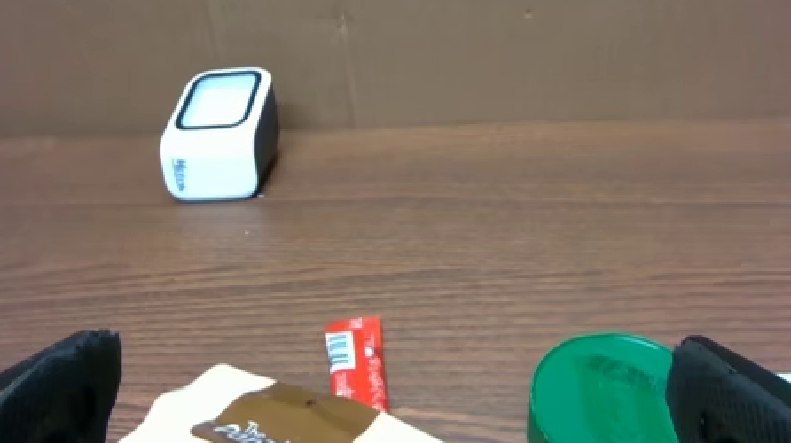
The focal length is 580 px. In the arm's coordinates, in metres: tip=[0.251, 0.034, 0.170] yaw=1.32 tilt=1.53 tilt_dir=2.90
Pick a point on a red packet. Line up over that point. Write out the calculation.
Red packet: at (355, 348)
Spot straight below the gripper: below the picture
Error right in the picture ≈ -0.042 m
Error up in the picture ≈ 0.181 m
Picture right, in the arm's axes = (cos(yaw), sin(yaw)) = (cos(1.32), sin(1.32)) = (0.248, 0.969)
Picture up, in the arm's axes = (-sin(yaw), cos(yaw)) = (-0.969, 0.248)
Move = error right * picture right + error up * picture up = -0.042 * (0.248, 0.969) + 0.181 * (-0.969, 0.248) = (-0.186, 0.004) m
Target = tip + move = (0.251, 0.034) + (-0.186, 0.004) = (0.065, 0.038) m
Distance to move = sqrt((-0.186)^2 + 0.004^2) = 0.186 m
Lined up to begin with (within 0.02 m)? 0.186 >= 0.02, so no
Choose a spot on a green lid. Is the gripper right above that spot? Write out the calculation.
Green lid: at (600, 426)
Spot straight below the gripper: below the picture
Error right in the picture ≈ 0.057 m
Error up in the picture ≈ 0.059 m
Picture right, in the arm's axes = (cos(yaw), sin(yaw)) = (cos(1.32), sin(1.32)) = (0.248, 0.969)
Picture up, in the arm's axes = (-sin(yaw), cos(yaw)) = (-0.969, 0.248)
Move = error right * picture right + error up * picture up = 0.057 * (0.248, 0.969) + 0.059 * (-0.969, 0.248) = (-0.043, 0.070) m
Target = tip + move = (0.251, 0.034) + (-0.043, 0.070) = (0.208, 0.104) m
Distance to move = sqrt((-0.043)^2 + 0.070^2) = 0.082 m
Lined up (within 0.02 m)? 0.082 >= 0.02, so no
